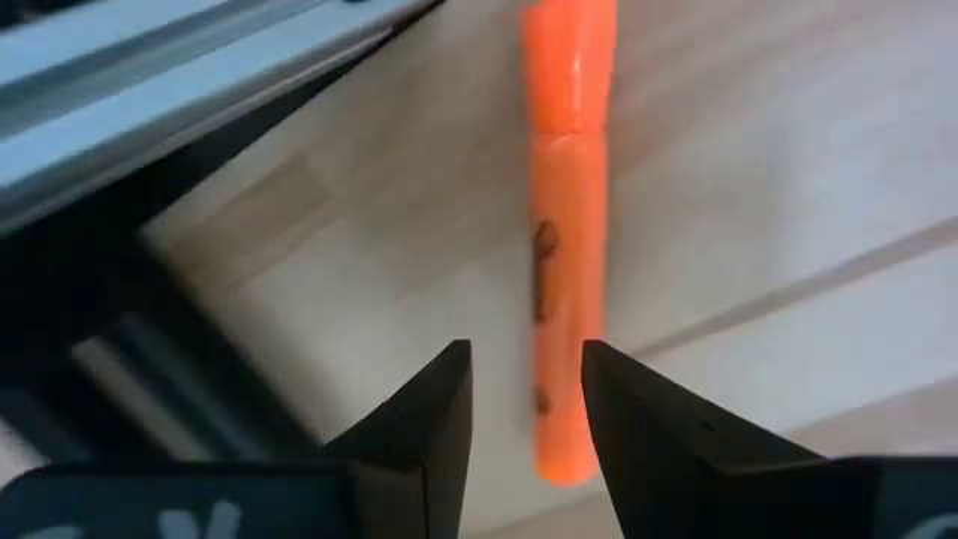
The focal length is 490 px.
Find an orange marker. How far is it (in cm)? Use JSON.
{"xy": [566, 24], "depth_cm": 9.4}
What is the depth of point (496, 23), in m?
0.103
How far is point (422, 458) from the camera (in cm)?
5.9
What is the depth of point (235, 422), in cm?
13.8
